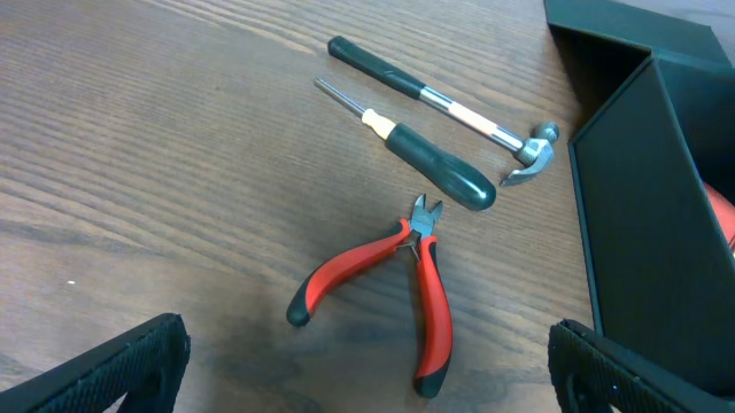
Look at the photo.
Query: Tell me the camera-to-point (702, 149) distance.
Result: The camera is 261 millimeters from point (702, 149).
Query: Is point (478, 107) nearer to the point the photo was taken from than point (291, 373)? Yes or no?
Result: No
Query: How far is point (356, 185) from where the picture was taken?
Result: That's 229 millimeters.
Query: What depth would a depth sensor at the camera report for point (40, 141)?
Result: Roughly 209 millimeters from the viewpoint.
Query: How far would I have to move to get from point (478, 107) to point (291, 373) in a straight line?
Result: approx 224 millimeters
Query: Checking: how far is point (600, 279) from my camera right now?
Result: The depth is 214 millimeters.
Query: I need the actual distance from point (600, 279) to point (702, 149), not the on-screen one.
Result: Just about 140 millimeters.
